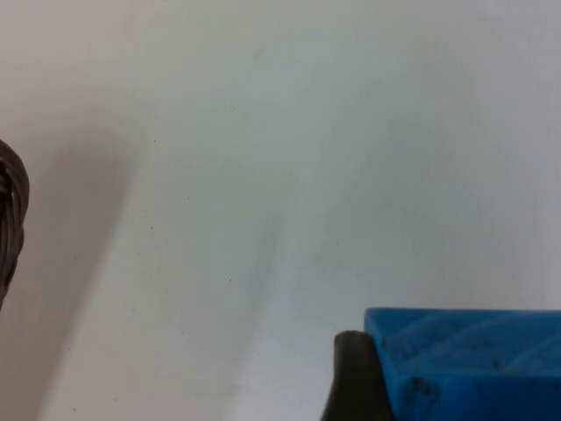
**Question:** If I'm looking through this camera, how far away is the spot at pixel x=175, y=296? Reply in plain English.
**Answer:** Estimated at 399 mm.

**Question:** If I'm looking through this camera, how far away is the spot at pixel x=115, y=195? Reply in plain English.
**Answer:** Estimated at 427 mm.

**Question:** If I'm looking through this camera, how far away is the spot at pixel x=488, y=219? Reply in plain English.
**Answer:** Estimated at 390 mm.

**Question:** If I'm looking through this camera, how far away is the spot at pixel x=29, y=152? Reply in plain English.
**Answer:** Estimated at 445 mm.

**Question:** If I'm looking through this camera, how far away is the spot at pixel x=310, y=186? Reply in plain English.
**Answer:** Estimated at 412 mm.

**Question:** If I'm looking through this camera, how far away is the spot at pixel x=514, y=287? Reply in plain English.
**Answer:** Estimated at 375 mm.

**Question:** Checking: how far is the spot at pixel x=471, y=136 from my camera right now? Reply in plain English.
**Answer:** Somewhere near 410 mm.

